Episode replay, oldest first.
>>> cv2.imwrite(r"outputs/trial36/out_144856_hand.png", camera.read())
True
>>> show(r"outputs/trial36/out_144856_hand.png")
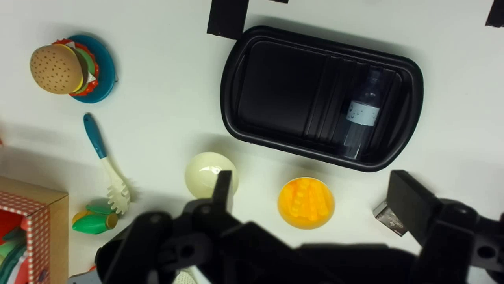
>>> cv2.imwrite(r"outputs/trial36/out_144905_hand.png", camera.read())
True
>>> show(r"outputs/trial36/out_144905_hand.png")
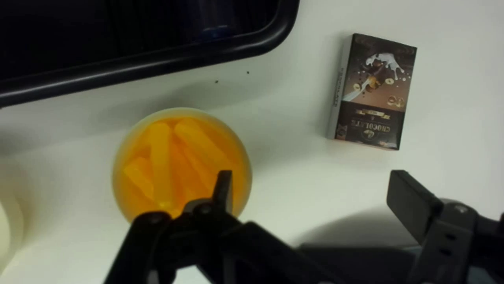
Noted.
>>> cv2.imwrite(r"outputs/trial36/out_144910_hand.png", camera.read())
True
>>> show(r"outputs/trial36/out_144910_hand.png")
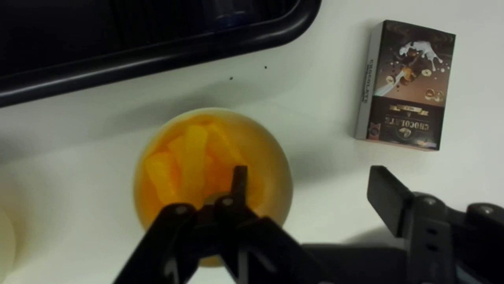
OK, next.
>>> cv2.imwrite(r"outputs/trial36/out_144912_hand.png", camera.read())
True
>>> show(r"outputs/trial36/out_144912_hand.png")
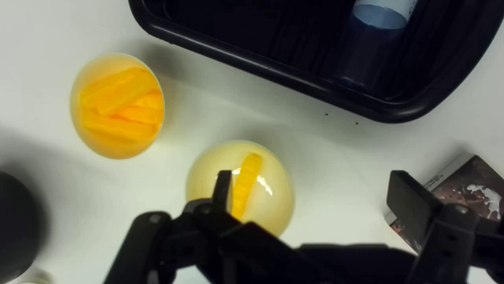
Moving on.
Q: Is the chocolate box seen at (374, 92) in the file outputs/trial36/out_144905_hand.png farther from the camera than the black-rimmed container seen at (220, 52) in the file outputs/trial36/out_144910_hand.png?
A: yes
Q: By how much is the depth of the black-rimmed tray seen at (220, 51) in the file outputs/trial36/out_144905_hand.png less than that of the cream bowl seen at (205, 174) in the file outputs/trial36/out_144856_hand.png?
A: 27 cm
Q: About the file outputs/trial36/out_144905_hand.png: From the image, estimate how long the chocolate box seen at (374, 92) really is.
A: ~8 cm
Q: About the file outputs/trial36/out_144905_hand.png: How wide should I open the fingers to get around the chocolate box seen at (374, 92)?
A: ~5 cm
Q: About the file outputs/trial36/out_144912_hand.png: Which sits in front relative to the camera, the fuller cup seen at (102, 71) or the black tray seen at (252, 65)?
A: the black tray
